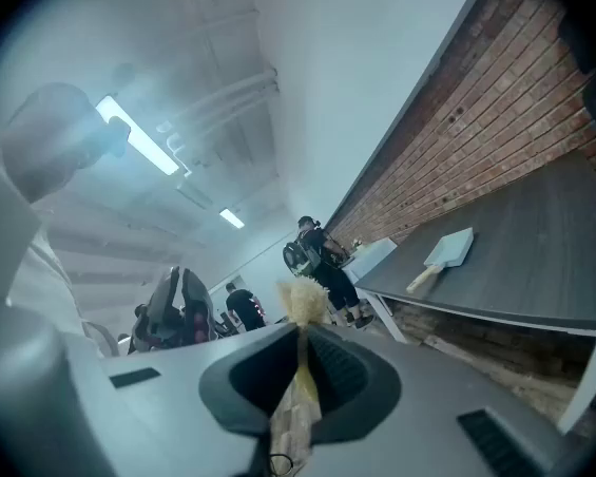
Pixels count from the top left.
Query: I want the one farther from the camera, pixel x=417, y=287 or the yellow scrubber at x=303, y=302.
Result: Pixel x=417, y=287
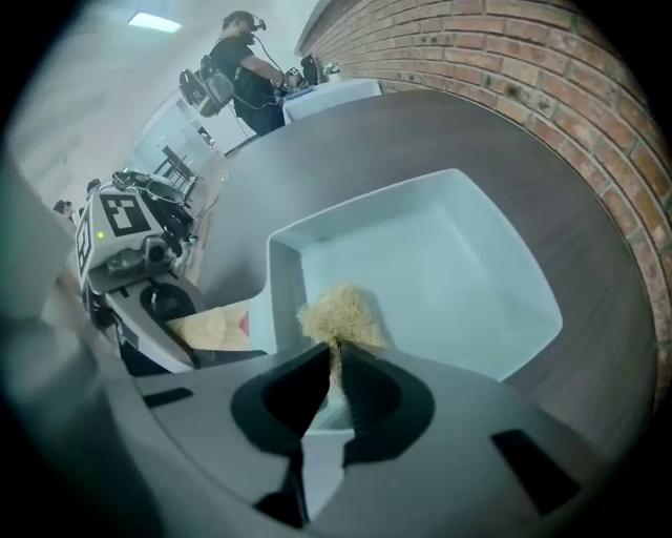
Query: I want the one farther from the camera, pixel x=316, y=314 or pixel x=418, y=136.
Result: Pixel x=418, y=136
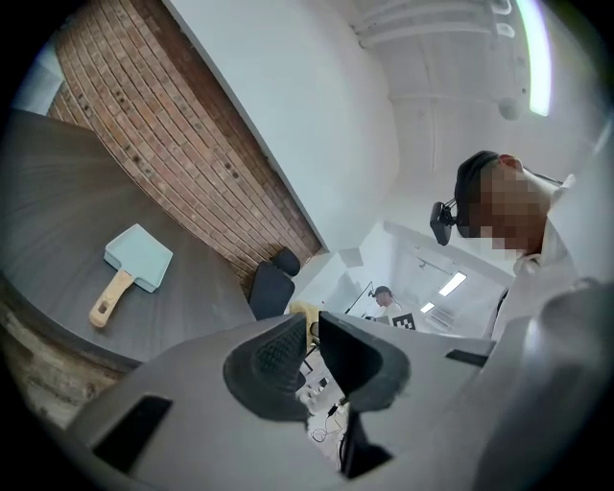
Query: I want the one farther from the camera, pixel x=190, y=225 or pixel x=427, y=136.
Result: Pixel x=427, y=136
